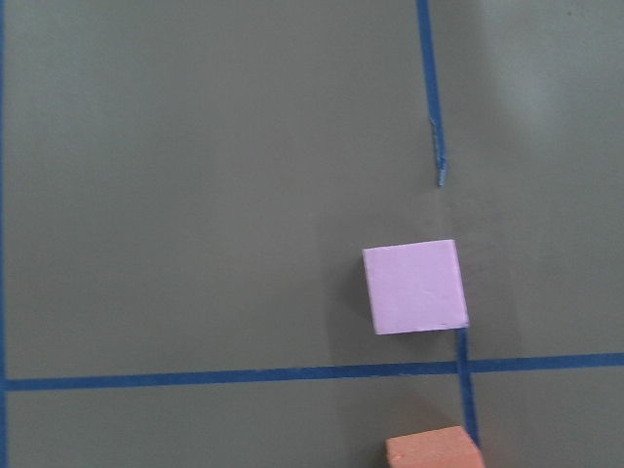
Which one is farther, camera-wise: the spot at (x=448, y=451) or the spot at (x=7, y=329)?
the spot at (x=7, y=329)
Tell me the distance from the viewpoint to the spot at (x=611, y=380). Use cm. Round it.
36cm
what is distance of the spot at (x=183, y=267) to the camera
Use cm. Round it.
42cm
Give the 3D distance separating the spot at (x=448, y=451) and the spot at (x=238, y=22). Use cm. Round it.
41cm
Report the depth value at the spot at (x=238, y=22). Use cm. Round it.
43cm
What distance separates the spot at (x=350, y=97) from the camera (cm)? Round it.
41cm
